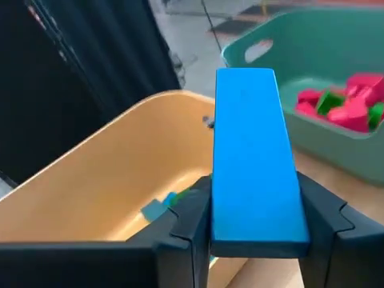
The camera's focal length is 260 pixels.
I'd like to know the width of the long blue block located at (x=255, y=161). A rough figure will do.

28 millimetres

How far back from the lens is the long blue block located at (x=255, y=161)? A rough figure will do.

92 millimetres

